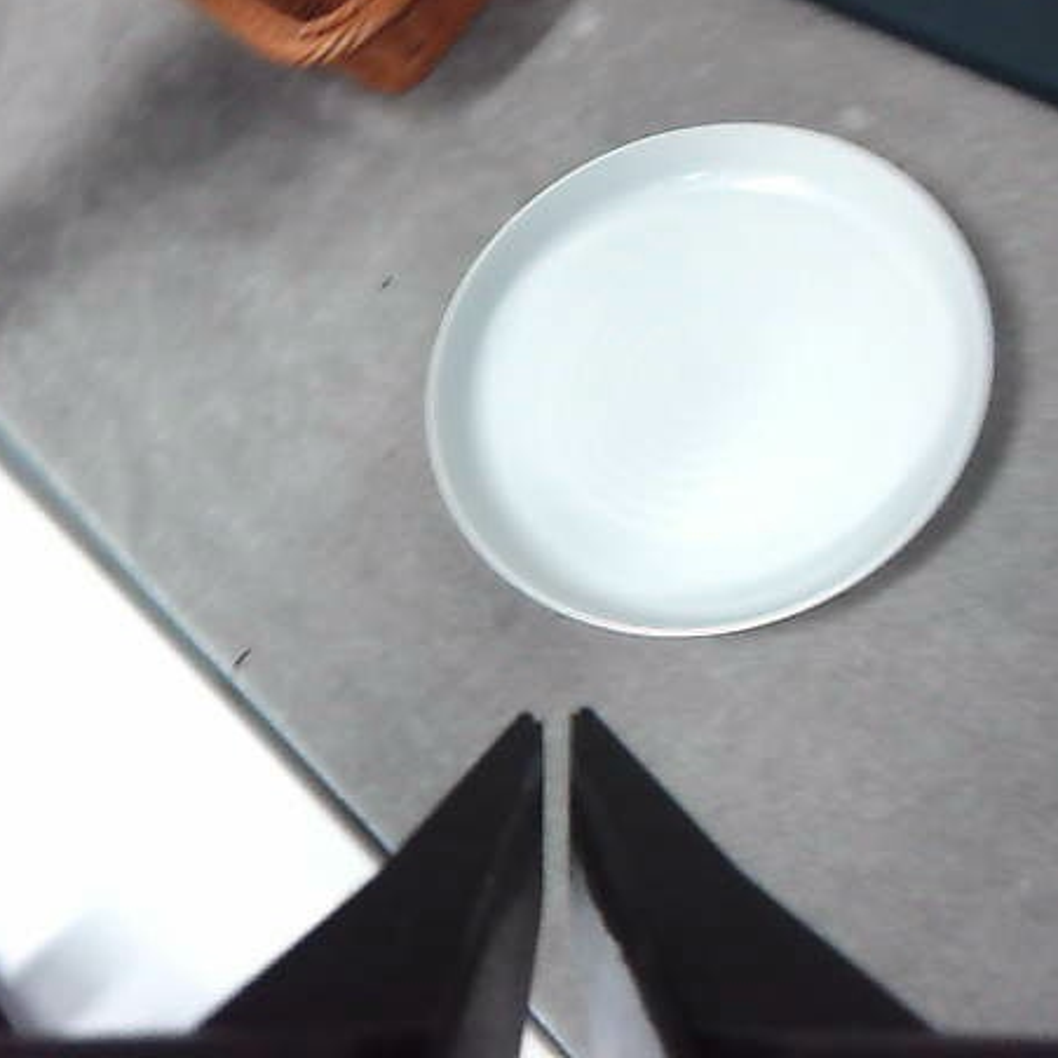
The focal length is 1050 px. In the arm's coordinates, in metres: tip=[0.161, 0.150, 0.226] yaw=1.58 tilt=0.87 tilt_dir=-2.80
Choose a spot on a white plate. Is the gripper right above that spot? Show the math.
White plate: pixel (711, 371)
Where the gripper would land: (813, 890)
Error right in the picture ~ -0.016 m
Error up in the picture ~ 0.164 m
Picture right, in the arm's axes = (cos(yaw), sin(yaw)) = (cos(1.58), sin(1.58)) = (-0.009, 1.000)
Picture up, in the arm's axes = (-sin(yaw), cos(yaw)) = (-1.000, -0.009)
Move = error right * picture right + error up * picture up = -0.016 * (-0.009, 1.000) + 0.164 * (-1.000, -0.009) = (-0.164, -0.017) m
Goal = tip + move = (0.161, 0.150) + (-0.164, -0.017) = (-0.003, 0.133) m
Length of the move = sqrt((-0.164)**2 + (-0.017)**2) = 0.165 m
Lined up (within 0.02 m)? 0.165 >= 0.02, so no
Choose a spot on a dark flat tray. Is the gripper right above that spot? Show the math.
Dark flat tray: pixel (1052, 38)
Where the gripper would land: (813, 890)
Error right in the picture ~ 0.106 m
Error up in the picture ~ 0.267 m
Picture right, in the arm's axes = (cos(yaw), sin(yaw)) = (cos(1.58), sin(1.58)) = (-0.009, 1.000)
Picture up, in the arm's axes = (-sin(yaw), cos(yaw)) = (-1.000, -0.009)
Move = error right * picture right + error up * picture up = 0.106 * (-0.009, 1.000) + 0.267 * (-1.000, -0.009) = (-0.268, 0.104) m
Goal = tip + move = (0.161, 0.150) + (-0.268, 0.104) = (-0.107, 0.254) m
Length of the move = sqrt((-0.268)**2 + 0.104**2) = 0.287 m
Lined up (within 0.02 m)? 0.287 >= 0.02, so no
